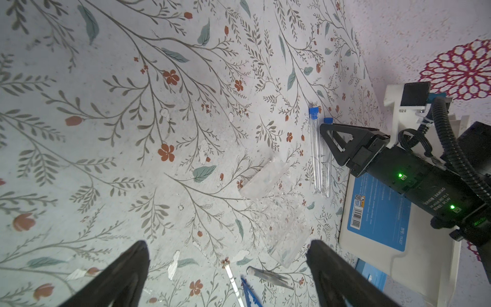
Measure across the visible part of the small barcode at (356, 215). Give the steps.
True size ≈ 4.5 cm
Edge pixels: (354, 227), (358, 207)
Size in the image = √((358 − 354)² + (227 − 207)²) = 20 px
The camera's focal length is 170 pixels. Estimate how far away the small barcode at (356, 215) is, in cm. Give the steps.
Distance = focal length × true size / size in the image = 170 × 4.5 / 20 = 38.2 cm
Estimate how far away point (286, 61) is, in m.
0.283
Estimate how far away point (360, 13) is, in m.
0.415
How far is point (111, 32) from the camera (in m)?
0.154
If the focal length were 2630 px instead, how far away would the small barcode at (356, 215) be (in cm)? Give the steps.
Distance = focal length × true size / size in the image = 2630 × 4.5 / 20 = 591.8 cm
